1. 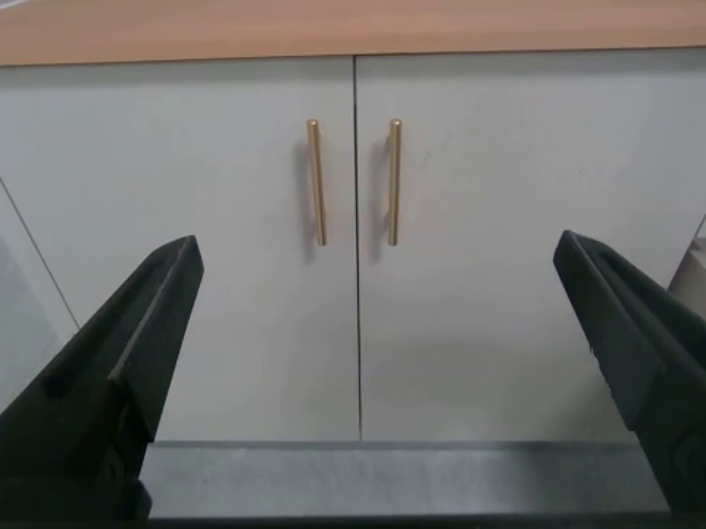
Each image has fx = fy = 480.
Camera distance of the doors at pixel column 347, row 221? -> around 0.550 m
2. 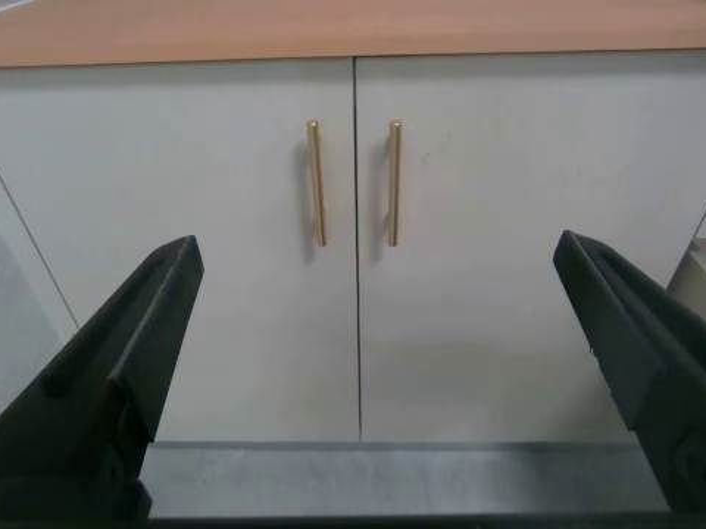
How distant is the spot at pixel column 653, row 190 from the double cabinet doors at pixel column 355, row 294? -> around 0.358 m
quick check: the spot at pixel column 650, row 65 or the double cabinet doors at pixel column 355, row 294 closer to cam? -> the spot at pixel column 650, row 65
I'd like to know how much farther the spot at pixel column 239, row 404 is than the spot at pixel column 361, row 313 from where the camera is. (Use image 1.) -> around 0.125 m
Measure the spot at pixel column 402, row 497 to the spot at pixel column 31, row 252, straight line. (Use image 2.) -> around 0.704 m
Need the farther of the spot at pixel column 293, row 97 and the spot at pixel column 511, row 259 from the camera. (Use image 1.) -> the spot at pixel column 511, row 259
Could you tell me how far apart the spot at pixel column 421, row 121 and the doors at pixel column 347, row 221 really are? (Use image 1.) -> around 0.139 m
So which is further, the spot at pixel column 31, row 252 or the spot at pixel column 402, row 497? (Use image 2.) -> the spot at pixel column 402, row 497
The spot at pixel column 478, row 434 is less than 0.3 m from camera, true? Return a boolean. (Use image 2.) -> false
